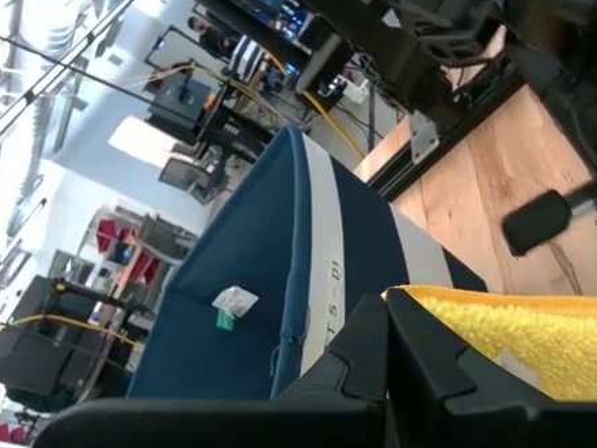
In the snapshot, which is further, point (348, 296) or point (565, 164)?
point (565, 164)

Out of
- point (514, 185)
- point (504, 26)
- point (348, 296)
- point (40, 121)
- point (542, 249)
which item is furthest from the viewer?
point (40, 121)

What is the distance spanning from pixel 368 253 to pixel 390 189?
1.385 feet

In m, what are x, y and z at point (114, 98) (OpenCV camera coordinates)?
(-1.712, -1.178, 4.367)

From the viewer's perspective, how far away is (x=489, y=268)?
0.444 metres

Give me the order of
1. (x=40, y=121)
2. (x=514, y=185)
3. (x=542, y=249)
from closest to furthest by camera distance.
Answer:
1. (x=542, y=249)
2. (x=514, y=185)
3. (x=40, y=121)

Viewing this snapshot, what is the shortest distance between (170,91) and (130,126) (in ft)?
1.639

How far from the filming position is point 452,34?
0.951ft

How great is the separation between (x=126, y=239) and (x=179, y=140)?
105.5 centimetres

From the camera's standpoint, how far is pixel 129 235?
4273 millimetres

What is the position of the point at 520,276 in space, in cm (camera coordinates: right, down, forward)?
(21.5, 5.1, 40.3)

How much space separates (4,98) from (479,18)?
4359 millimetres

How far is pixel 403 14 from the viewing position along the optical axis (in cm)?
31.9

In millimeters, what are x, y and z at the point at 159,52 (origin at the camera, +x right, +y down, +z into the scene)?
(-1374, -1715, 4608)

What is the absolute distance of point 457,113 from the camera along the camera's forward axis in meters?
0.575

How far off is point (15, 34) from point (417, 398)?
471.7 centimetres

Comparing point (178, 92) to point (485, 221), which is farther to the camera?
point (178, 92)

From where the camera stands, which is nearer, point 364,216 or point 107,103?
point 364,216

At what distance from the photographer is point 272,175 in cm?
36.1

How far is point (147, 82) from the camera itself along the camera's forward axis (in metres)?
4.411

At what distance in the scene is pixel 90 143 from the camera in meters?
4.301

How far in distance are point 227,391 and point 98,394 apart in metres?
2.024

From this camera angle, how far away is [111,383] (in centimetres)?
219.2
